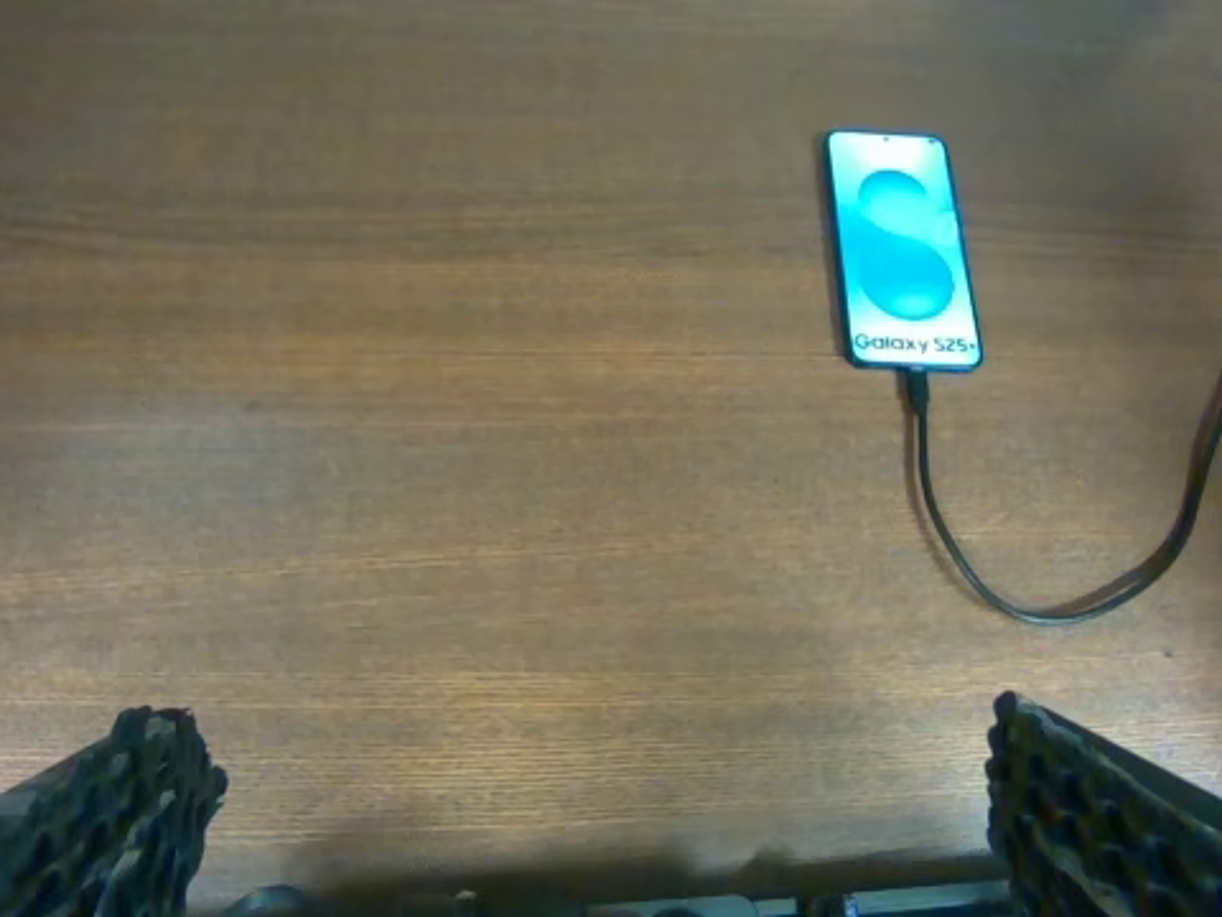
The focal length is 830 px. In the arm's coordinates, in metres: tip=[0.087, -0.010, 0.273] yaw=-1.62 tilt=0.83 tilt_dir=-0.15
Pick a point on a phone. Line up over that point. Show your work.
Phone: at (897, 225)
Where the gripper would land: (535, 774)
Gap right in the image ~ 0.197 m
Gap up in the image ~ 0.298 m
Image right, in the arm's axes = (cos(yaw), sin(yaw)) = (cos(-1.62), sin(-1.62)) = (-0.049, -0.999)
Image up, in the arm's axes = (-sin(yaw), cos(yaw)) = (0.999, -0.049)
Move = gap right * image right + gap up * image up = 0.197 * (-0.049, -0.999) + 0.298 * (0.999, -0.049) = (0.288, -0.211) m
New position = tip + move = (0.087, -0.010) + (0.288, -0.211) = (0.375, -0.221) m
Length of the move = sqrt(0.288**2 + (-0.211)**2) = 0.357 m
Lined up already (within 0.02 m)? 0.357 >= 0.02, so no
